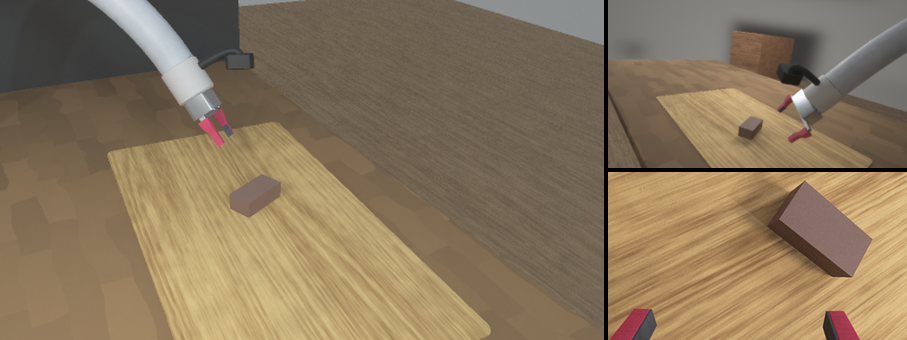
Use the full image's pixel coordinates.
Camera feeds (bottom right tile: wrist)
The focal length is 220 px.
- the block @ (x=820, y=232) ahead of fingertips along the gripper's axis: 0.079 m
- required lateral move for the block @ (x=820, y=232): right
